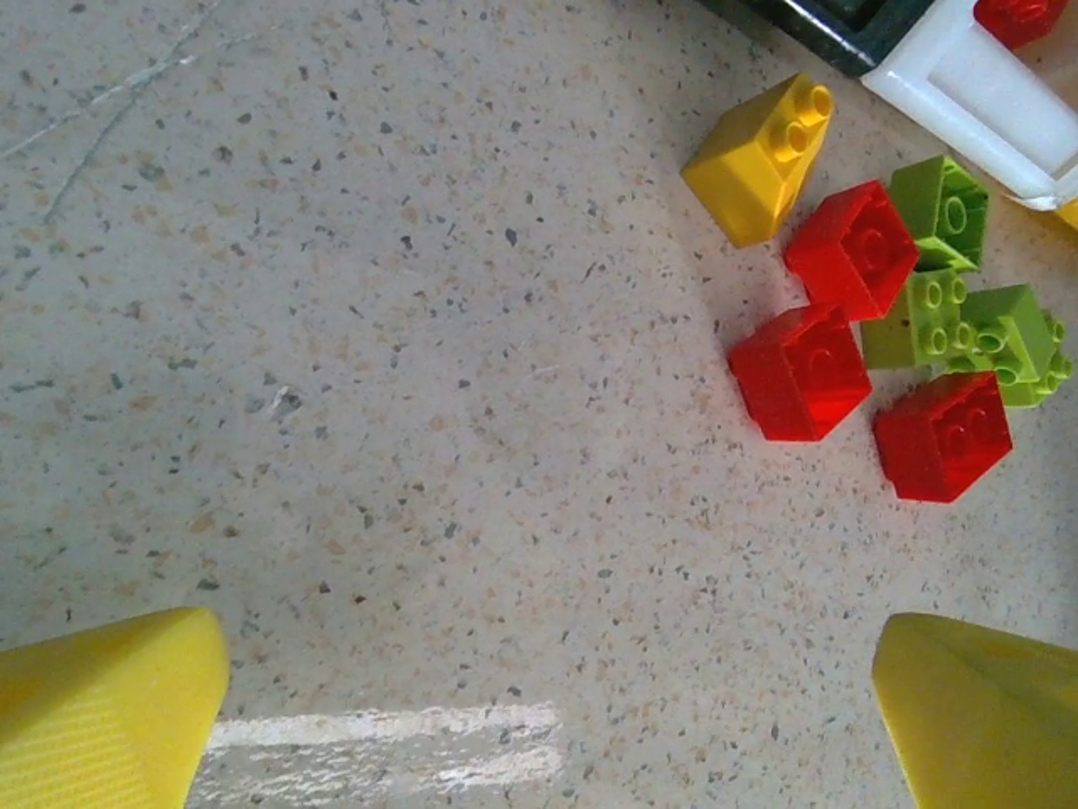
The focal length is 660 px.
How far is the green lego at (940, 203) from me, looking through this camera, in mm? 230 millimeters
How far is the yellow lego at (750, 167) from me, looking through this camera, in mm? 178 millimeters
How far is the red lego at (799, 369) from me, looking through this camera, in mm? 189 millimeters
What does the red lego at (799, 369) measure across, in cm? 3.7 centimeters
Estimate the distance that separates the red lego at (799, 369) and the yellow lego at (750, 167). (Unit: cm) 5.8 centimeters
